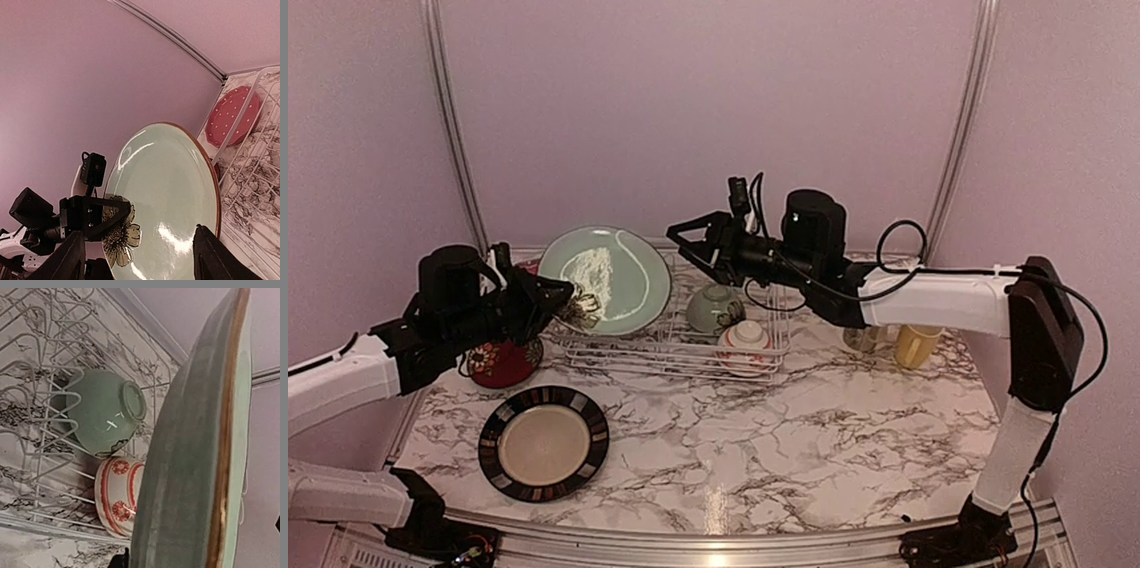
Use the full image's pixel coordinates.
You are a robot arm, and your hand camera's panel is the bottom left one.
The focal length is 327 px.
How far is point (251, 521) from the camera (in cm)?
80.9
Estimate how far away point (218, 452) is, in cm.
6.2
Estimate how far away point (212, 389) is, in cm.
6.9
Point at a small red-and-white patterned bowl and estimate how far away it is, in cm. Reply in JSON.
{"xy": [116, 498], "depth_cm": 37.3}
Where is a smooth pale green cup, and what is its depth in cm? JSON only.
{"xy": [96, 412], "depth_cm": 38.0}
